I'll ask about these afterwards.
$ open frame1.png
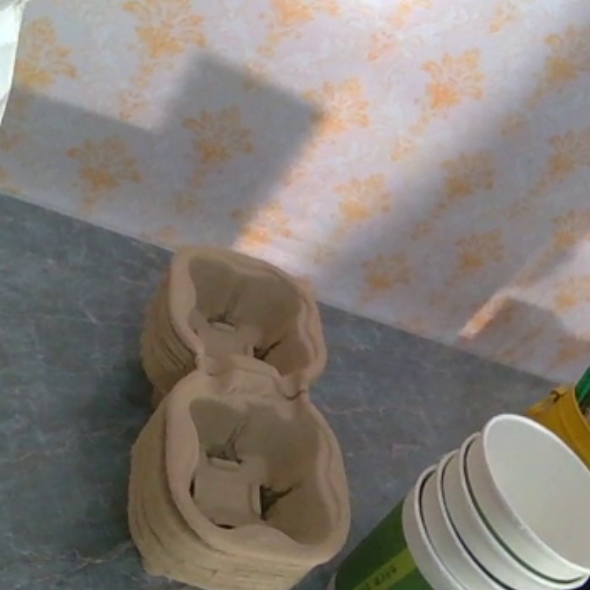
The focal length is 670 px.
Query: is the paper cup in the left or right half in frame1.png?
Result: right
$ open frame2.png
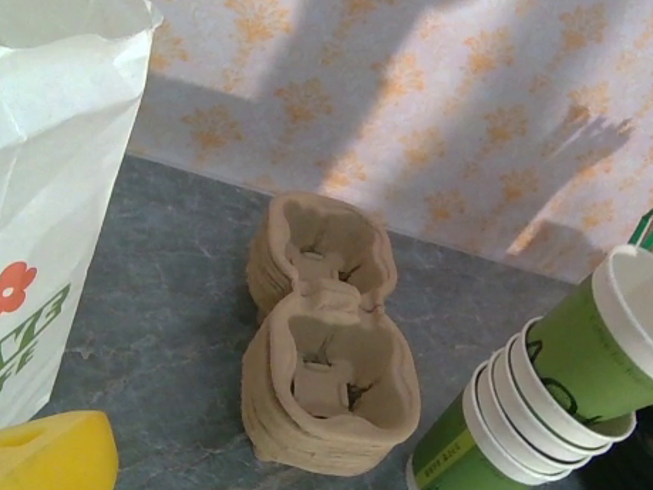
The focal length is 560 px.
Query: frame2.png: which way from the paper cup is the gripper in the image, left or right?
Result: left
